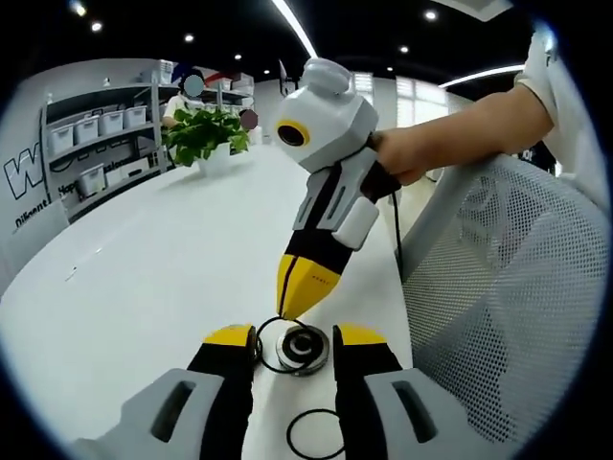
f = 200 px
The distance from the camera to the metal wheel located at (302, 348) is 14 cm.
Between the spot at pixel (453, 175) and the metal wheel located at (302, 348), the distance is 27 cm.
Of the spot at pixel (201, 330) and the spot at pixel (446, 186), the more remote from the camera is the spot at pixel (446, 186).
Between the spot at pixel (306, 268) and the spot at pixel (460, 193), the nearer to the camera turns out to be the spot at pixel (306, 268).
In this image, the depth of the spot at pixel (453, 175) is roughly 20 cm.
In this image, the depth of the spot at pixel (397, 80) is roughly 407 cm.
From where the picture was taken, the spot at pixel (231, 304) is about 20 cm away.
